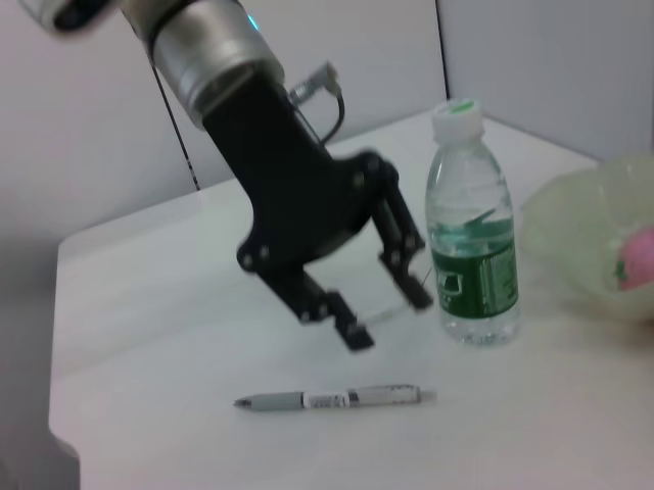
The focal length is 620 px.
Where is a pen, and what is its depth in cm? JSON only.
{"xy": [399, 393], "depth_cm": 43.4}
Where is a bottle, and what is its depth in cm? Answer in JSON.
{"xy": [468, 199], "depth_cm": 40.9}
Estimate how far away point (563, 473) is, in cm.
36.0
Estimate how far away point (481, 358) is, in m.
0.455
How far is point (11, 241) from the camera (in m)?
0.787
